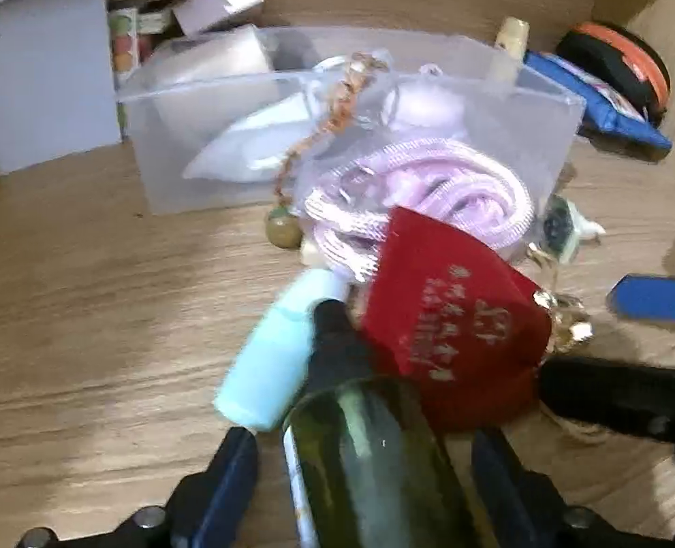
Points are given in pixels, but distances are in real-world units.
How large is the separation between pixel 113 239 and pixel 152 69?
0.336 ft

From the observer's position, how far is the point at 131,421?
127 mm

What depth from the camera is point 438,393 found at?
12.6cm

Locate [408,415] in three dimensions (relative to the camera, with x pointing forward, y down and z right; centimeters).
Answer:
(9.9, 3.5, 1.8)

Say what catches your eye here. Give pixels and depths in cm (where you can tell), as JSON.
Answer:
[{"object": "orange-black case", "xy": [626, 58], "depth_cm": 32.9}, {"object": "dark green glass bottle", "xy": [377, 487]}, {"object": "light blue tube", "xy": [278, 351], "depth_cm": 13.7}, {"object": "clear plastic box", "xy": [231, 160]}, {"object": "white folder", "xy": [40, 92]}, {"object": "bagged pink cord", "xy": [421, 201]}]

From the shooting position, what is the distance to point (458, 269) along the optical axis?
0.477 feet

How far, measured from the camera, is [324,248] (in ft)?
0.529

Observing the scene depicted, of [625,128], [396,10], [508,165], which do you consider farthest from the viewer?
[396,10]

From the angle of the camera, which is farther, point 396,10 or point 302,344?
point 396,10

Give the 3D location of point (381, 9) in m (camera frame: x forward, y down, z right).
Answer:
(0.394, -0.293, 0.042)

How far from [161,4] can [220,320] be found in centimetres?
28.1

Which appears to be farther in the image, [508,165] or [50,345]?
[508,165]

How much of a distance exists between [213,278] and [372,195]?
0.260 ft

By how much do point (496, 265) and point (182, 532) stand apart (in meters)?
0.134

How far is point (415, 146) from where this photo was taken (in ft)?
0.655

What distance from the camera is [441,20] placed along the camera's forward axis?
413 millimetres

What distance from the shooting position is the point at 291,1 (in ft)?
1.204

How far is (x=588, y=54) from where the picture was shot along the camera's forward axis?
37.2 centimetres
